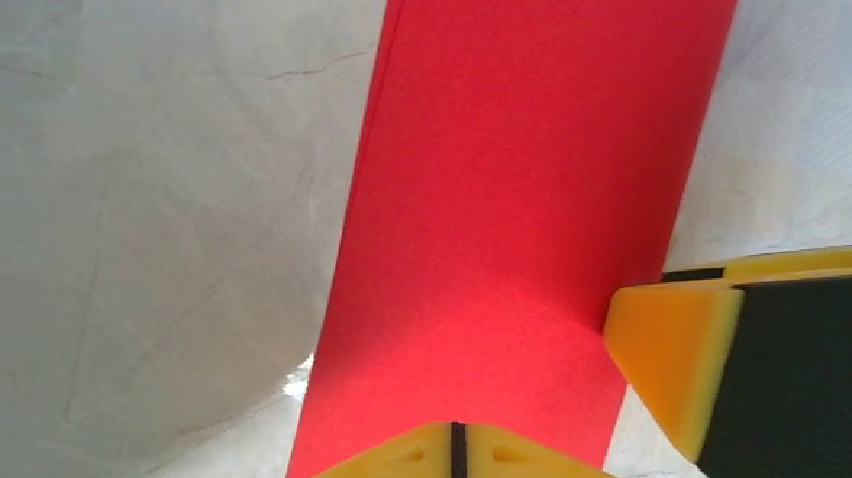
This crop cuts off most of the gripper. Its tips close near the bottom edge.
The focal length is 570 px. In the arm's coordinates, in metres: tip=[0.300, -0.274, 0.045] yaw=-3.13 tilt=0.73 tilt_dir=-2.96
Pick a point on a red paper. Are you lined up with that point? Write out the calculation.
Red paper: pixel (552, 44)
Going straight down, the gripper lands at: (369, 387)
Gap right in the image ≈ 0.046 m
Gap up in the image ≈ 0.063 m
Image right, in the arm's axes = (cos(yaw), sin(yaw)) = (cos(-3.13), sin(-3.13)) = (-1.000, -0.012)
Image up, in the arm's axes = (-sin(yaw), cos(yaw)) = (0.012, -1.000)
Move = gap right × image right + gap up × image up = 0.046 × (-1.000, -0.012) + 0.063 × (0.012, -1.000) = (-0.045, -0.064) m
Target = tip + move = (0.300, -0.274) + (-0.045, -0.064) = (0.255, -0.338) m
Distance to move = √((-0.045)² + (-0.064)²) = 0.078 m
Lined up (within 0.02 m)? 0.078 ≥ 0.02, so no
